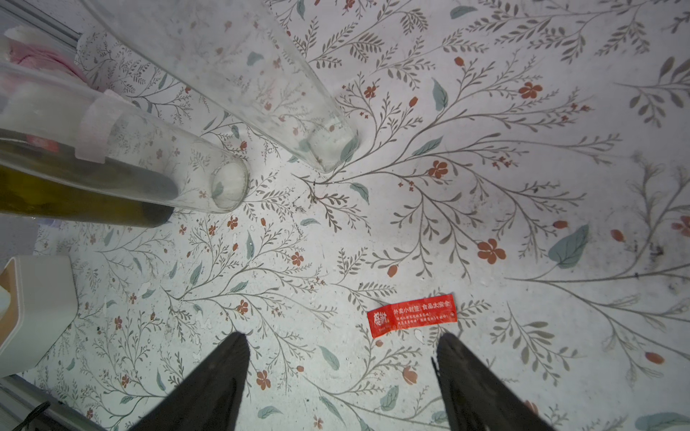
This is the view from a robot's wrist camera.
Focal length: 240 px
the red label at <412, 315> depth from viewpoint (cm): 21.2
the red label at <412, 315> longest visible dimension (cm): 7.3
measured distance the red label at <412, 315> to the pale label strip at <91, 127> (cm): 28.4
